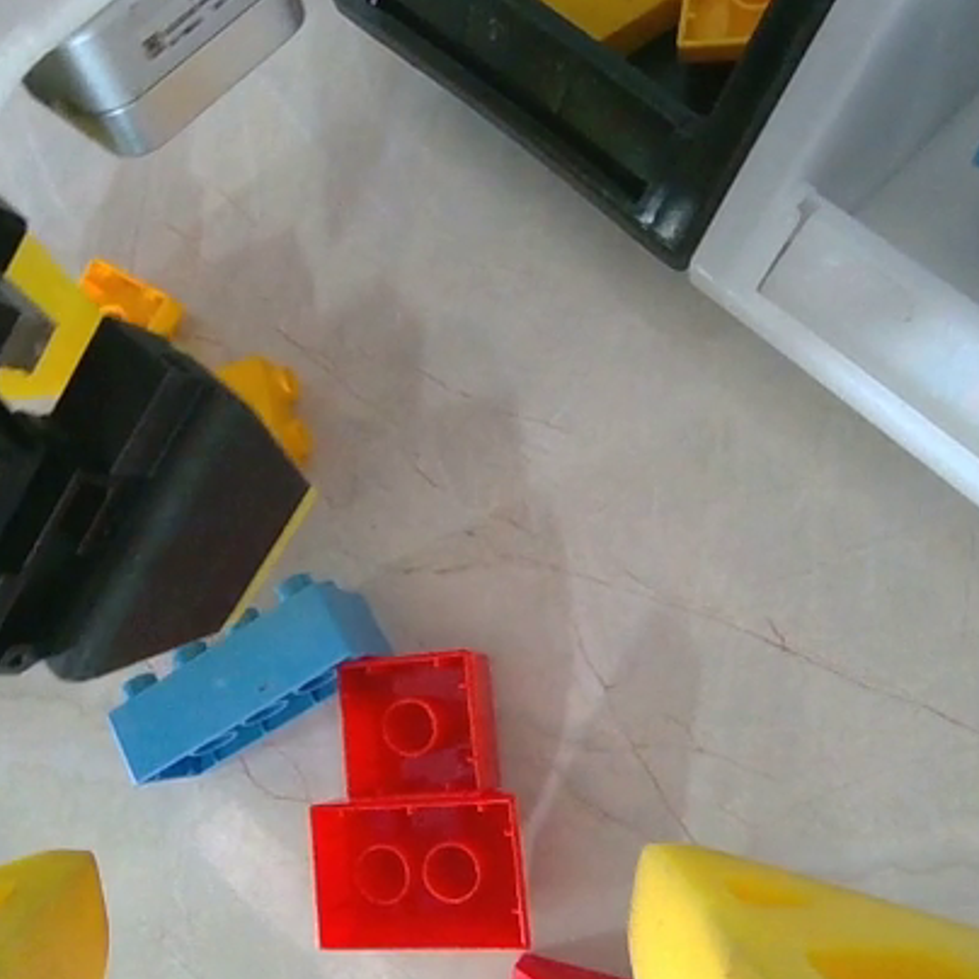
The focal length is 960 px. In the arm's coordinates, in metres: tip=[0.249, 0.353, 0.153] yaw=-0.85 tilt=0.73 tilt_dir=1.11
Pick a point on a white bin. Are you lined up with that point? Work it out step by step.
White bin: at (943, 342)
Spot straight below the gripper: (557, 805)
Gap right in the image ≈ 0.080 m
Gap up in the image ≈ 0.085 m
Image right, in the arm's axes = (cos(yaw), sin(yaw)) = (cos(-0.85), sin(-0.85)) = (0.660, -0.751)
Image up, in the arm's axes = (-sin(yaw), cos(yaw)) = (0.751, 0.660)
Move = gap right * image right + gap up * image up = 0.080 * (0.660, -0.751) + 0.085 * (0.751, 0.660) = (0.117, -0.004) m
New position = tip + move = (0.249, 0.353) + (0.117, -0.004) = (0.366, 0.349) m
Distance to move = sqrt(0.117^2 + (-0.004)^2) = 0.117 m
Lined up (within 0.02 m)? 0.117 >= 0.02, so no
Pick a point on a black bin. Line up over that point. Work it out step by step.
Black bin: at (556, 124)
Spot straight below the gripper: (557, 805)
Gap right in the image ≈ 0.013 m
Gap up in the image ≈ 0.150 m
Image right, in the arm's axes = (cos(yaw), sin(yaw)) = (cos(-0.85), sin(-0.85)) = (0.660, -0.751)
Image up, in the arm's axes = (-sin(yaw), cos(yaw)) = (0.751, 0.660)
Move = gap right * image right + gap up * image up = 0.013 * (0.660, -0.751) + 0.150 * (0.751, 0.660) = (0.121, 0.089) m
New position = tip + move = (0.249, 0.353) + (0.121, 0.089) = (0.370, 0.442) m
Distance to move = sqrt(0.121^2 + 0.089^2) = 0.150 m
Lined up before the move (within 0.02 m)? 0.150 >= 0.02, so no
